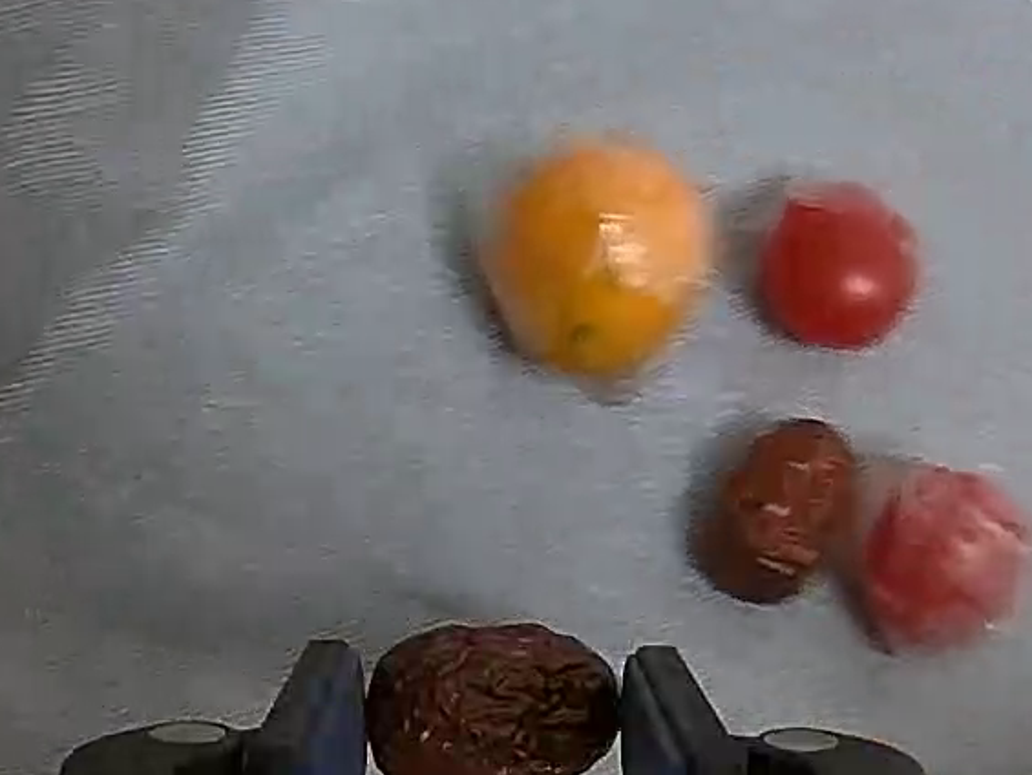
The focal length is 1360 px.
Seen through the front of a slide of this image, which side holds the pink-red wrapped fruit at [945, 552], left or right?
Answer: right
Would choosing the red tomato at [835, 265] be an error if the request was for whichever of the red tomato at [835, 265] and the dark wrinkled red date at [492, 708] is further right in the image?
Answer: no
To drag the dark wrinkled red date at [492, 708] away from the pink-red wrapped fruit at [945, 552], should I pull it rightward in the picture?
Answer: no
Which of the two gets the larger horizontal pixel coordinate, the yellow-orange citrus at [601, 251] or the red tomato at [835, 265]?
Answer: the red tomato
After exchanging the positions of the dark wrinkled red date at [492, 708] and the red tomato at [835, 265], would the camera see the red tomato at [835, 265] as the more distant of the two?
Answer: no
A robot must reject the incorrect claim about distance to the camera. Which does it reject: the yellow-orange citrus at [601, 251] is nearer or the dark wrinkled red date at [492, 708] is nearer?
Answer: the yellow-orange citrus is nearer
